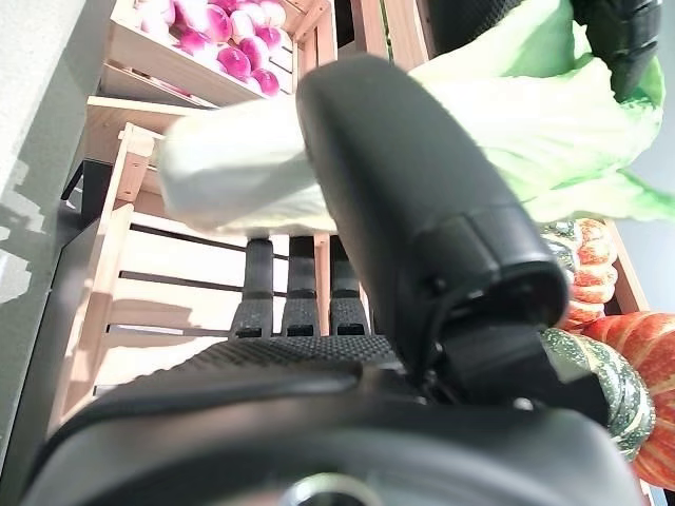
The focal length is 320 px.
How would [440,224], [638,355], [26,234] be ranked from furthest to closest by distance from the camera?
[26,234]
[638,355]
[440,224]

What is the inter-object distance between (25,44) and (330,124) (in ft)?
3.34

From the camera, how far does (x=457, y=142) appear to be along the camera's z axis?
63 millimetres

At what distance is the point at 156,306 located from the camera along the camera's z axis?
43.7 cm

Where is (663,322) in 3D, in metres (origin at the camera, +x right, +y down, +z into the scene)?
(0.429, 0.096, 0.410)

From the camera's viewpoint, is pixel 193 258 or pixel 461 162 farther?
pixel 193 258

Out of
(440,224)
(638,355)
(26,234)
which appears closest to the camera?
(440,224)

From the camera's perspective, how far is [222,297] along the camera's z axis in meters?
0.50

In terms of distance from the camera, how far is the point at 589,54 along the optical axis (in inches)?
7.11

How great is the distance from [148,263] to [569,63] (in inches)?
19.32

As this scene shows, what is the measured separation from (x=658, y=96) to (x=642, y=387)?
0.34 m

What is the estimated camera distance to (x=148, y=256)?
450mm

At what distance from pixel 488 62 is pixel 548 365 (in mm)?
166

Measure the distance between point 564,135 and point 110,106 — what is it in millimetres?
510

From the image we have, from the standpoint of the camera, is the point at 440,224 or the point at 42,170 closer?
the point at 440,224

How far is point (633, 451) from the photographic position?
35.5cm

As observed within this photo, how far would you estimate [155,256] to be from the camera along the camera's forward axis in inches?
17.97

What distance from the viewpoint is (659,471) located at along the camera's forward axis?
38.4 cm

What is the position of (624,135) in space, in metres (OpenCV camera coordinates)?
(0.133, -0.052, 0.145)

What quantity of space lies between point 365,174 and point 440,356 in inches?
1.54

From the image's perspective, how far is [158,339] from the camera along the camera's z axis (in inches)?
16.79

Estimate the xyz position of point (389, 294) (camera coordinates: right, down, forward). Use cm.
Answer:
(1.1, 0.9, 6.3)
